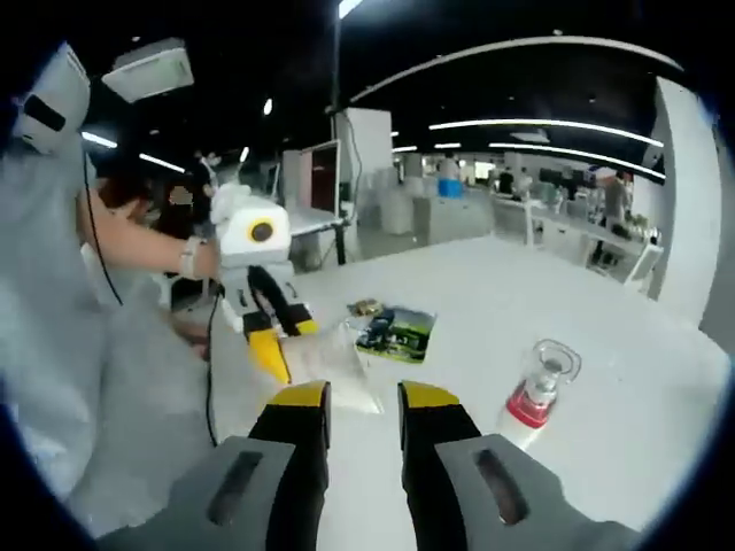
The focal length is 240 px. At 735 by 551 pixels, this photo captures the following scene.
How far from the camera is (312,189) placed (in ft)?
2.67

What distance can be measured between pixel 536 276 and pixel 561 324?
0.949 ft

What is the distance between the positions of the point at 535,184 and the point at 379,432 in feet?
18.27

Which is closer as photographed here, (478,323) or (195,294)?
(478,323)

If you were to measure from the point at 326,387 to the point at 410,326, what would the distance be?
1.147ft

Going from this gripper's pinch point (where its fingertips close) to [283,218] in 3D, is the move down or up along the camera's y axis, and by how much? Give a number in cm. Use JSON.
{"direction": "up", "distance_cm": 11.3}

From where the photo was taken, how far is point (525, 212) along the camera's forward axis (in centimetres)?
152.4

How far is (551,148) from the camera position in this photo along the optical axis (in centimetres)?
350.9

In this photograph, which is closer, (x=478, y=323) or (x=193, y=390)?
(x=193, y=390)

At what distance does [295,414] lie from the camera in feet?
0.26

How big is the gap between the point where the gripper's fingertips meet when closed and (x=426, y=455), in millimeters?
70

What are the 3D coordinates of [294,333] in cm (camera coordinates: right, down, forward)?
(-6.3, 5.2, 21.4)

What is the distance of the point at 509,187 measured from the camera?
4204mm

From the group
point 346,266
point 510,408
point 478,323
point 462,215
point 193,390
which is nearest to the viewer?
point 510,408

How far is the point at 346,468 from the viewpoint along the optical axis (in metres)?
0.20

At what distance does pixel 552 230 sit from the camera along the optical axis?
1699mm

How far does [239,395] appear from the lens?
0.941ft

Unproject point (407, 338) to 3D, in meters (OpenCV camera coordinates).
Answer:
(0.075, 0.105, 0.405)

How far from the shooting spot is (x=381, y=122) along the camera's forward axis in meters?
4.31

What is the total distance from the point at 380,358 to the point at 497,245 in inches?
33.97

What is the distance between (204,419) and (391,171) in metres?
4.60

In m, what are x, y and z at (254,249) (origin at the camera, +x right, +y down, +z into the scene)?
(-0.108, -0.027, 0.224)

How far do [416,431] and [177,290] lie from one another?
5.273 ft

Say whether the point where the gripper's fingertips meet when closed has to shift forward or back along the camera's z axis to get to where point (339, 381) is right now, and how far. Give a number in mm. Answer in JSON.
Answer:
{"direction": "forward", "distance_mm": 40}

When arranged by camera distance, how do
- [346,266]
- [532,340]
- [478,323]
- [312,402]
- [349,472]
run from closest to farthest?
[312,402] → [349,472] → [532,340] → [478,323] → [346,266]

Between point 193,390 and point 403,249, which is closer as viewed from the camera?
point 193,390

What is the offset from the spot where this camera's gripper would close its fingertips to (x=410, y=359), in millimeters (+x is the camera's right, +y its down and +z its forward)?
(62, 74, 232)
